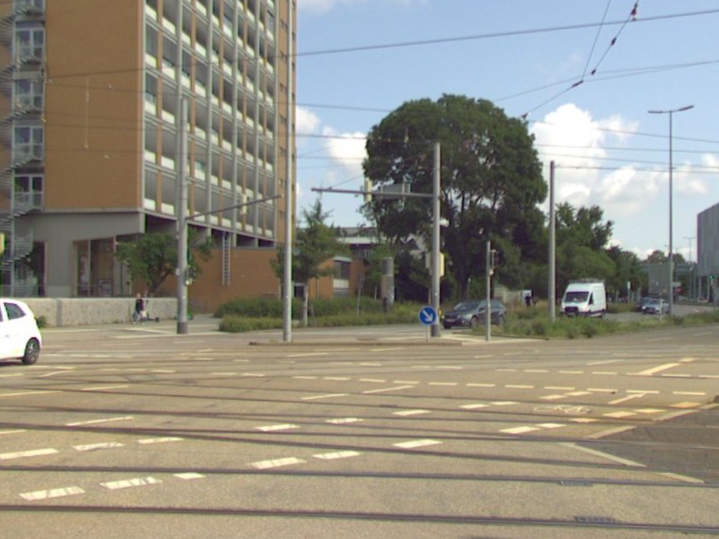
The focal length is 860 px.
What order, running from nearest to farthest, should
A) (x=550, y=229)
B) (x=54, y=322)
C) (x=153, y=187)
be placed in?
(x=54, y=322) < (x=153, y=187) < (x=550, y=229)

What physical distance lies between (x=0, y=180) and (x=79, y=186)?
639 centimetres

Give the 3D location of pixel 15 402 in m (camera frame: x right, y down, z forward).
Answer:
(-5.11, 1.93, 12.85)

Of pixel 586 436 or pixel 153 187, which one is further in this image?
pixel 153 187

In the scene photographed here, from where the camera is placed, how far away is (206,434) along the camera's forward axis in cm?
967

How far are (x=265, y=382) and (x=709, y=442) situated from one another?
861cm

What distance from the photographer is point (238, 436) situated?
9594 mm

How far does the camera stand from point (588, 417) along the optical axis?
11144 millimetres

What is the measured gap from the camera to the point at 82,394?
45.4ft

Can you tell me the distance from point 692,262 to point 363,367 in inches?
1304

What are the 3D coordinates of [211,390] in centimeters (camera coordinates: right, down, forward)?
(-245, 196, 1434)

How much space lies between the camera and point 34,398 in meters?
13.2

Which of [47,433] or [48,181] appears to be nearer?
[47,433]

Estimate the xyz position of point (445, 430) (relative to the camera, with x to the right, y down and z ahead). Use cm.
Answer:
(102, 185, 1012)

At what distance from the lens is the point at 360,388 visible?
578 inches

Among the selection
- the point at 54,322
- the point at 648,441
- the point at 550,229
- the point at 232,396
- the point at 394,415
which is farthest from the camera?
the point at 550,229

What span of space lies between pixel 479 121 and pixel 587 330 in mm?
46603

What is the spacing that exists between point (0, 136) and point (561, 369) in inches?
2261

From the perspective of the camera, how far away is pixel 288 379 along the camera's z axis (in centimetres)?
1613

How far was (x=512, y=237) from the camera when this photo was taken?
7479 centimetres

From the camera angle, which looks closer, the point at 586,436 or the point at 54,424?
the point at 586,436

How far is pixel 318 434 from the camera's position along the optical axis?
9698 millimetres

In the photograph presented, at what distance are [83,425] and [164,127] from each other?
5874cm
